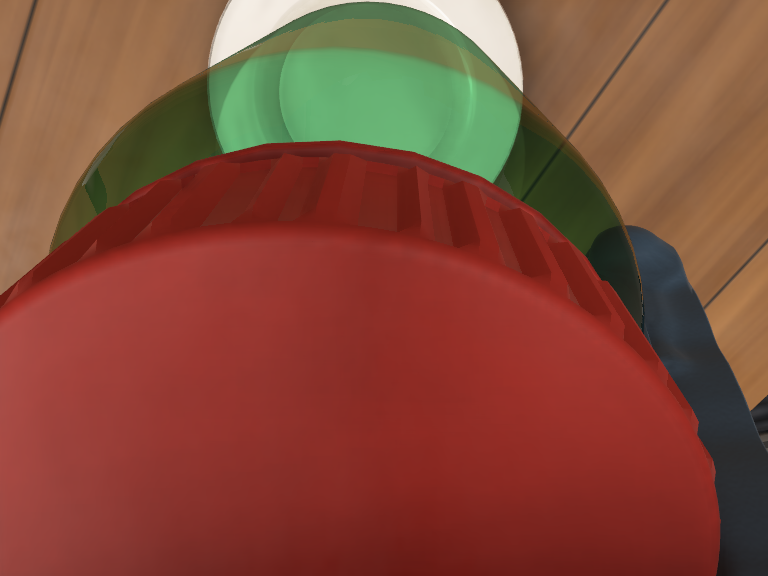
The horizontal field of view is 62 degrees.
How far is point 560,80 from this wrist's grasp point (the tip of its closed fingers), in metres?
0.259

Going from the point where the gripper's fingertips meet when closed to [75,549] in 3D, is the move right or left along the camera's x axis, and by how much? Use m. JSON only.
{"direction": "left", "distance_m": 0.027}

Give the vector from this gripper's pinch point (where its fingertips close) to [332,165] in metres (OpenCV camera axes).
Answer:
(-0.006, -0.020, -0.086)

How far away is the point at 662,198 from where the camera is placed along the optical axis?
1.224ft

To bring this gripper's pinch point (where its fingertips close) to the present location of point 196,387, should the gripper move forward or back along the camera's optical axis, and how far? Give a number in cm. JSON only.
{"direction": "back", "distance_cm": 9.1}

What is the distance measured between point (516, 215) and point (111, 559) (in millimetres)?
44

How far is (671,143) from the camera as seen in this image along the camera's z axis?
35.8 centimetres

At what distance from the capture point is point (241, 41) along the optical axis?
323 mm

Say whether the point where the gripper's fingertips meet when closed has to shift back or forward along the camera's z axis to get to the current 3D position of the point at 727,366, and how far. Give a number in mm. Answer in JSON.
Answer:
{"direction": "back", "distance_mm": 47}

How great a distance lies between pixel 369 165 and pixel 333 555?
1.26 inches

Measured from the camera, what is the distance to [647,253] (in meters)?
0.114

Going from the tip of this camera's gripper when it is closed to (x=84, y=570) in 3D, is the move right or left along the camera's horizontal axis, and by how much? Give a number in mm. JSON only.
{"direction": "left", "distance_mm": 27}

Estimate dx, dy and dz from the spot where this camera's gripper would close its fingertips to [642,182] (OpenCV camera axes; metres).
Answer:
(0.147, -0.072, 0.234)

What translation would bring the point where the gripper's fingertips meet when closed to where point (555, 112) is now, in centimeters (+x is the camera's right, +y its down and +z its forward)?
(9.2, -10.7, 21.7)

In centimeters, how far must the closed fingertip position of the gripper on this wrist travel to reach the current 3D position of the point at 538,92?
25.5

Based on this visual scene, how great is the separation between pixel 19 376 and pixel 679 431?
4.7cm

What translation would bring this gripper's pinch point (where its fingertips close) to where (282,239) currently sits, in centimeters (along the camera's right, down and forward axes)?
(-0.8, -1.4, -9.6)

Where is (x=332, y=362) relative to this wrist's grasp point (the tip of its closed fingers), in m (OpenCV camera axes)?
(-0.005, -0.006, -0.092)

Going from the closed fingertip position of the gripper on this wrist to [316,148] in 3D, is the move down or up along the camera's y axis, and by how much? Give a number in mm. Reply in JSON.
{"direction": "up", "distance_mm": 23}

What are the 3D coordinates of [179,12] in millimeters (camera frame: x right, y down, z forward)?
(-106, -143, 333)
